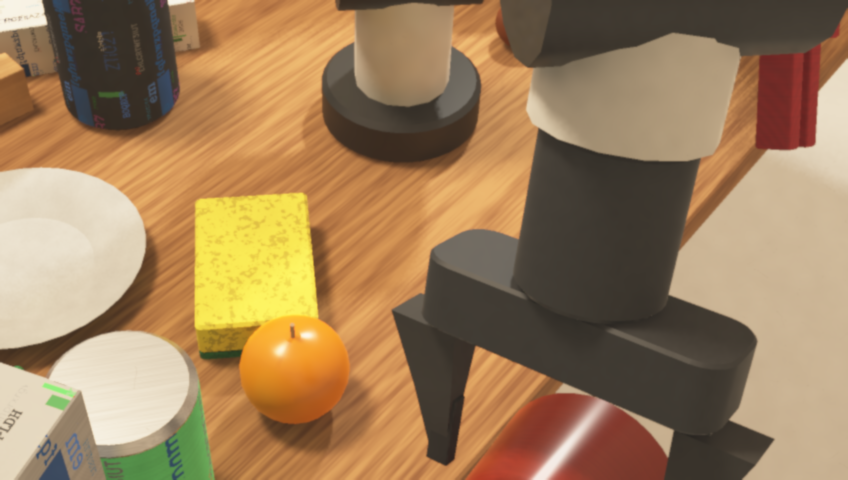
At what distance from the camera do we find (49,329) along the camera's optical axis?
0.692 metres

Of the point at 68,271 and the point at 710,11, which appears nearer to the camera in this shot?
the point at 710,11

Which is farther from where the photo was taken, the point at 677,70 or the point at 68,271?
the point at 68,271

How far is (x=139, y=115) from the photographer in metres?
0.830

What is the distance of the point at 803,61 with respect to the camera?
53.3 centimetres

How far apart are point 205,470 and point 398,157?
0.305 meters

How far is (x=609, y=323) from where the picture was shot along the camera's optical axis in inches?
16.21

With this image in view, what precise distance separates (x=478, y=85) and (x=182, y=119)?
0.217 meters

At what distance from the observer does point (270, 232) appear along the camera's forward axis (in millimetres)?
733

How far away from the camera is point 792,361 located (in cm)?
172.8

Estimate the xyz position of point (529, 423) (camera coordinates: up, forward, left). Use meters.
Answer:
(-0.078, 0.497, -0.045)

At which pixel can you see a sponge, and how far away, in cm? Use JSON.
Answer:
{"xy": [250, 268], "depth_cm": 71.1}

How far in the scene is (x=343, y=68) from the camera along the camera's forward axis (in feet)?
2.775

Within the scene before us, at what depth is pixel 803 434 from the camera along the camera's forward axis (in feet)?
5.369

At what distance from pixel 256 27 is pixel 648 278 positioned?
0.599 m

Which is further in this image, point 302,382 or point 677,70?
point 302,382

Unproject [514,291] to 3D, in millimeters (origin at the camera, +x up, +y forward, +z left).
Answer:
(-19, 428, -33)

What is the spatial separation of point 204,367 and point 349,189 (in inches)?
6.96
